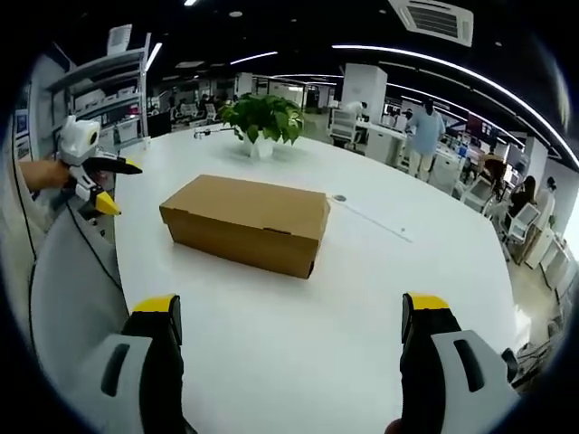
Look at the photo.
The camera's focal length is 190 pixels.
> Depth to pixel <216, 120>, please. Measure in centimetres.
432.5
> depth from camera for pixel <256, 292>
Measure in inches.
11.3
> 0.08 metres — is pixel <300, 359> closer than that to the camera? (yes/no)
No
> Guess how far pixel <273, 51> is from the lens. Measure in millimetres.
4046
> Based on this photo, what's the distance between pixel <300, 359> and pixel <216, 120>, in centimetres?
528.0
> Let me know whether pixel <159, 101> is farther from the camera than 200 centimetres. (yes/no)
Yes
